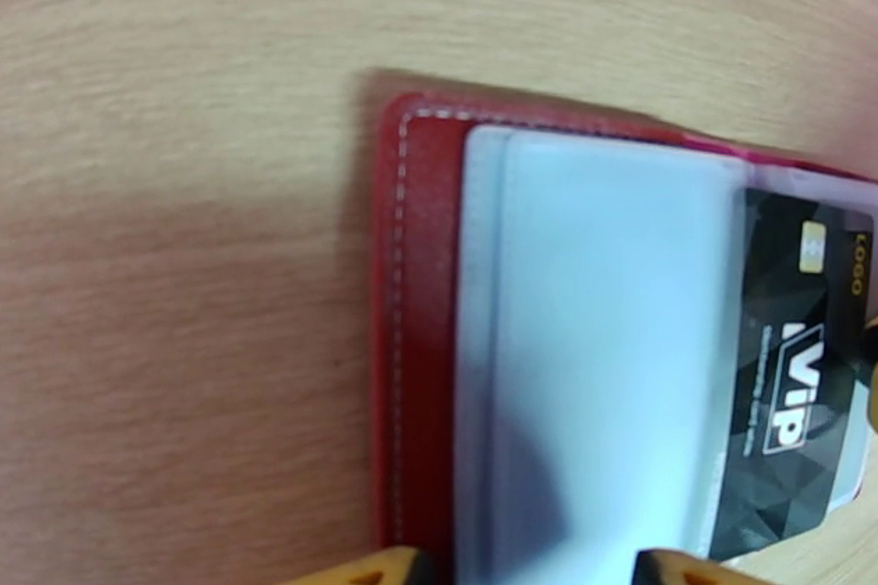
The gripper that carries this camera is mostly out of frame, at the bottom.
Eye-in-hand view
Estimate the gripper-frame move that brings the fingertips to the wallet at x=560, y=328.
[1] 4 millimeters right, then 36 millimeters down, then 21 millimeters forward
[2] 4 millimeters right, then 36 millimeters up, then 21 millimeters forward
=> 2
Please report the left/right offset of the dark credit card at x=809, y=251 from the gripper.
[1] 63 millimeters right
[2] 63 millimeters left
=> 1
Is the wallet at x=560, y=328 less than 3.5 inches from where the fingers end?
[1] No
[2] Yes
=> 2
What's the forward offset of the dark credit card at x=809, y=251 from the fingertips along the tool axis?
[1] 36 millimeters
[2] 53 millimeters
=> 2
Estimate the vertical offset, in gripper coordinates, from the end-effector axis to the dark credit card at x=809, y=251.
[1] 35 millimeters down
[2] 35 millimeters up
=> 2
